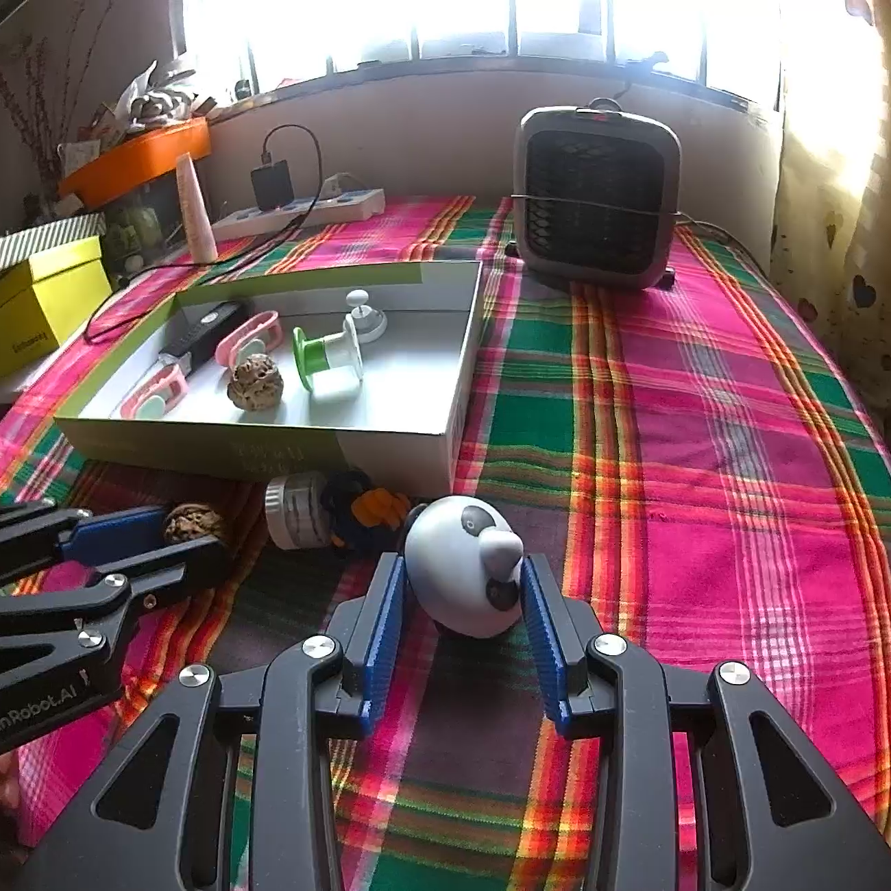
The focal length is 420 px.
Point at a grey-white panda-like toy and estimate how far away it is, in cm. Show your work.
Pixel: (462, 576)
Endpoints: (461, 634), (464, 496)
Size in pixels = sqrt((464 - 461)**2 + (634 - 496)**2) = 138 px
Actual size ~ 4.0 cm
Depth = focal length * actual size / size in pixels = 420 * 4.0 / 138 = 12.2 cm
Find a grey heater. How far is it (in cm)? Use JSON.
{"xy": [596, 199], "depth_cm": 23.1}
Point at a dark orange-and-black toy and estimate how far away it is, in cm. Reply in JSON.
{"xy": [367, 511], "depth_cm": 13.7}
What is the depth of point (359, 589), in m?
0.137
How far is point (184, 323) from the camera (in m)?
0.270
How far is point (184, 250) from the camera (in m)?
0.492
